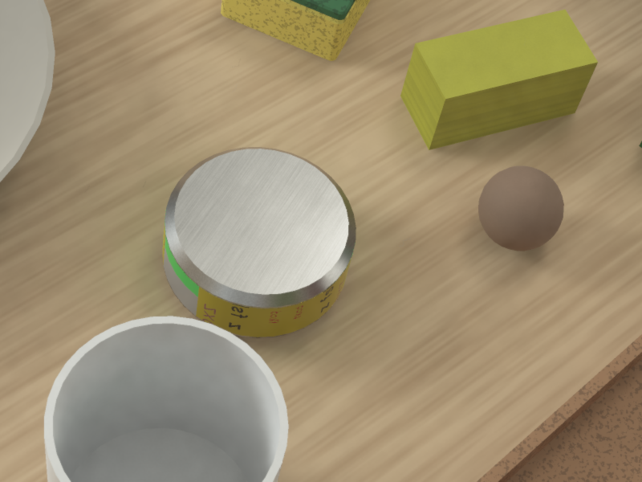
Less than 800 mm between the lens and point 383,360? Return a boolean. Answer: true
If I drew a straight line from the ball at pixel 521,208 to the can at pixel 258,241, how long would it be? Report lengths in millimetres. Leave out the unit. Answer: 123
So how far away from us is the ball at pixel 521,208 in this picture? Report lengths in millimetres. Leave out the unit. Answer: 638
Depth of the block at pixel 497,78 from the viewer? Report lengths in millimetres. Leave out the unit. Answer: 672
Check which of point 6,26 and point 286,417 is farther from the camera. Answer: point 6,26
